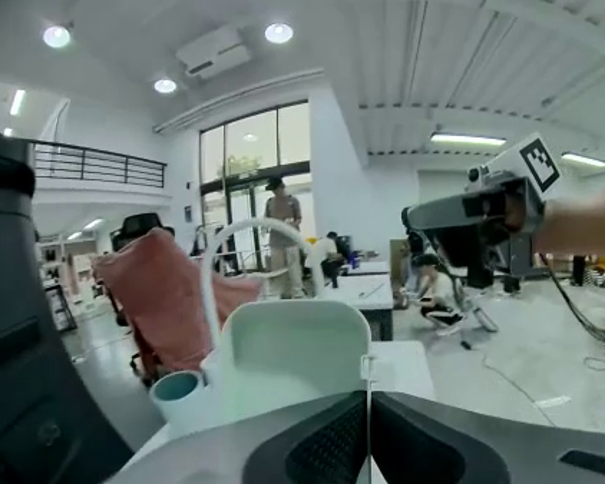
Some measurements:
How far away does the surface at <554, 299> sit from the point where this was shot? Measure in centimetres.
188.1 centimetres

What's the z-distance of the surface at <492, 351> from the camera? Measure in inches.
51.5 inches

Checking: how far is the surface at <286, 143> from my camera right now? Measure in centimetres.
587.0 centimetres

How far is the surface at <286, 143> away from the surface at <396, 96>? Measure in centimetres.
378.4 centimetres

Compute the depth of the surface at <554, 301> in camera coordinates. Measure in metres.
1.836 metres

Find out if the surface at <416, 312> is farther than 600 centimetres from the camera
no

